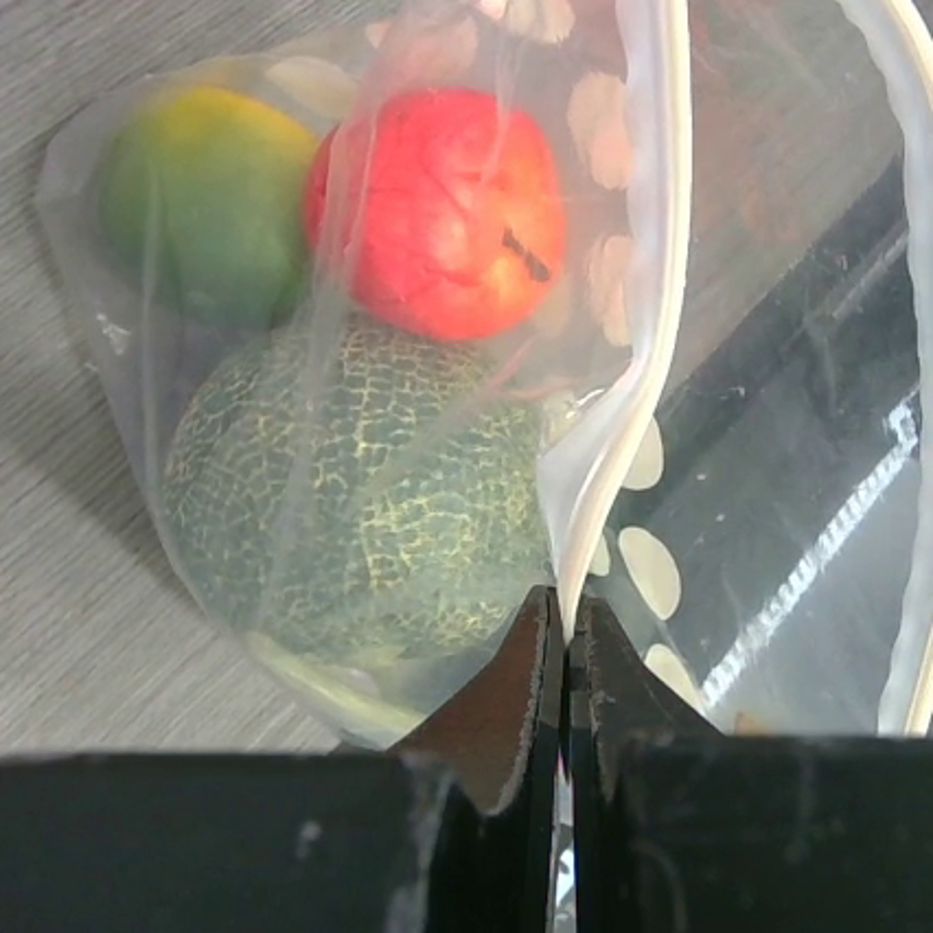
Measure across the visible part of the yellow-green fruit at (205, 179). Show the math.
Real size: about 7.5 cm
Opposite edges: (191, 315), (216, 89)
Size in the image = sqrt((216 - 191)^2 + (315 - 89)^2) = 227 px
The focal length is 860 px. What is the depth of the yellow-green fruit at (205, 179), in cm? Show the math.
Depth = focal length * real size / size in the image = 860 * 7.5 / 227 = 28.4 cm
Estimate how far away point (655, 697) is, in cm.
9.6
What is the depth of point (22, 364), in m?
0.27
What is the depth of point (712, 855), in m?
0.03
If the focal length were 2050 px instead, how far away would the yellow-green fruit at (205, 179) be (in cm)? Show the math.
Depth = focal length * real size / size in the image = 2050 * 7.5 / 227 = 67.7 cm
